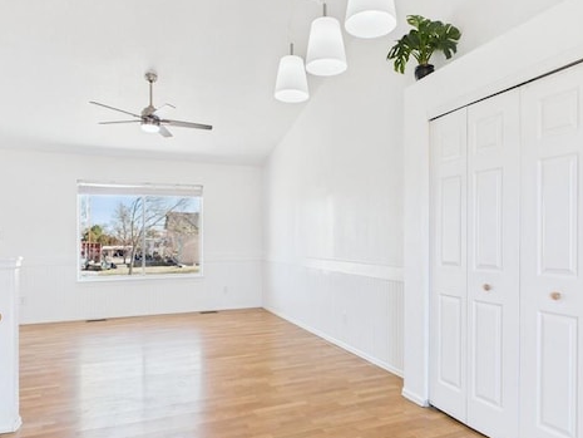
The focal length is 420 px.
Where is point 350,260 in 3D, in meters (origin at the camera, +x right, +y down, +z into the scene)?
(0.69, 0.48, 4.85)

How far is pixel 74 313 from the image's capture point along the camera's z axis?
22.5 feet

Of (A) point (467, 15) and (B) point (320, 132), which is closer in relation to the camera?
(A) point (467, 15)

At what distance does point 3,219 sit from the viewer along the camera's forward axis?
6.61 metres

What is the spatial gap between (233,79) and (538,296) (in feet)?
14.3

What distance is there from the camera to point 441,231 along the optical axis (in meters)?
3.09

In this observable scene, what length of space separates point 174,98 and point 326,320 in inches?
137

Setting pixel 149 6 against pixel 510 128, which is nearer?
pixel 510 128

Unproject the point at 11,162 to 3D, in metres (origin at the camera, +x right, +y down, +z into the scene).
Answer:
(-4.21, -0.84, 6.69)

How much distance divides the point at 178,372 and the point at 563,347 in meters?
3.35

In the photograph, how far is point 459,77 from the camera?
2.92m

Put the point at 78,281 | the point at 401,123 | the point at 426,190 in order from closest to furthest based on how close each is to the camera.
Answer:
the point at 426,190
the point at 401,123
the point at 78,281

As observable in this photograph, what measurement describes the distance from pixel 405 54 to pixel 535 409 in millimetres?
2662

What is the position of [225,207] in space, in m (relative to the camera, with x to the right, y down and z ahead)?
(-1.20, -0.20, 7.84)

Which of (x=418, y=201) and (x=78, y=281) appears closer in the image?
(x=418, y=201)

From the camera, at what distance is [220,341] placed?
5359 mm

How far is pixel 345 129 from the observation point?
16.6 ft

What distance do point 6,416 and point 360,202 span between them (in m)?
3.56

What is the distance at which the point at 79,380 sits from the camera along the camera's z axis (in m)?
3.99

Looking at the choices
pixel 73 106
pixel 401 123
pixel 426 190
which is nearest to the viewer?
pixel 426 190

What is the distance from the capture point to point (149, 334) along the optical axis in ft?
19.1

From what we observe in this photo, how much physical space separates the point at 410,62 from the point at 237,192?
471 cm

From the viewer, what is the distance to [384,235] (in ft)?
13.9
